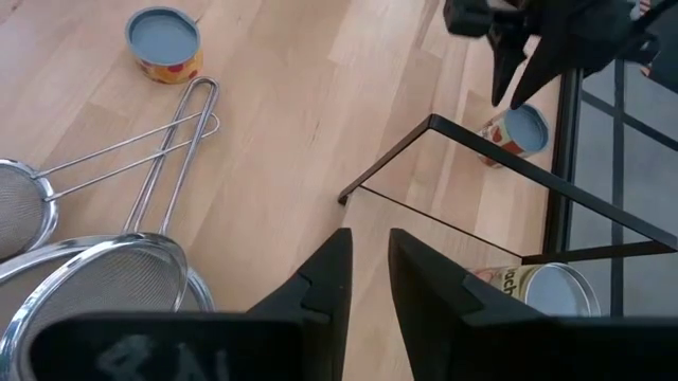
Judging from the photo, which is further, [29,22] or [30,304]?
[29,22]

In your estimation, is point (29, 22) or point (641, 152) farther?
point (641, 152)

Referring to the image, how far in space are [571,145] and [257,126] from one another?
1.368 feet

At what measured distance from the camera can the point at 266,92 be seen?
0.372m

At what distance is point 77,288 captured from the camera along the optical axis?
0.802 feet

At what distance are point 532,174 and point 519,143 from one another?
0.639 feet

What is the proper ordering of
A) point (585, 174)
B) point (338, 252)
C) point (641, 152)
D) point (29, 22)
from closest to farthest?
point (338, 252)
point (29, 22)
point (585, 174)
point (641, 152)

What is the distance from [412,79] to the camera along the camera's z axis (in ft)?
1.433

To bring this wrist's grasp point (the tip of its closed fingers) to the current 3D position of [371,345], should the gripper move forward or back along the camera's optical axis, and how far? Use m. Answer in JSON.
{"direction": "forward", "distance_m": 0.178}

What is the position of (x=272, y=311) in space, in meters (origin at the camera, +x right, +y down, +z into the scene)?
(-0.011, 0.021, 0.057)

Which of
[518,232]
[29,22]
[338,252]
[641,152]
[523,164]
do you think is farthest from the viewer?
[641,152]

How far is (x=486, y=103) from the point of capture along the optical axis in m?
0.464

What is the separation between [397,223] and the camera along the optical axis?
328 millimetres

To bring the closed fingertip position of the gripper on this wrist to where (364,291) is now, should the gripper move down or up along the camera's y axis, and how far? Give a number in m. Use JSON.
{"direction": "down", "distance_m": 0.070}

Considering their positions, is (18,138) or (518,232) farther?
(518,232)

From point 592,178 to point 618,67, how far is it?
0.793 meters

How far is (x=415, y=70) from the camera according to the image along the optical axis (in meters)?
0.443

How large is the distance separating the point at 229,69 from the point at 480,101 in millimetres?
323

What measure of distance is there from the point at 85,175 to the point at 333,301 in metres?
0.326

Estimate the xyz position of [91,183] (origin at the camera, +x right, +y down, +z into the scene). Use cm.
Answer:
(-21.7, -0.5, 29.8)

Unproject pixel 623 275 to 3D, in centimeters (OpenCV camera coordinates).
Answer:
(128.5, 38.9, 153.0)

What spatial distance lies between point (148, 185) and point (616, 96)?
7.615ft

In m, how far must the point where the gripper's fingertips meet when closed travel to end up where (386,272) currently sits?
0.211

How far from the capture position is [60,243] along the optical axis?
0.260 m

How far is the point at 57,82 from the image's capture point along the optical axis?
313 mm

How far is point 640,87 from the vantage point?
6.310ft

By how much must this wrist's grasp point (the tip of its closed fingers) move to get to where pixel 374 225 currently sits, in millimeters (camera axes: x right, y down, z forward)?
(23, 15, 210)
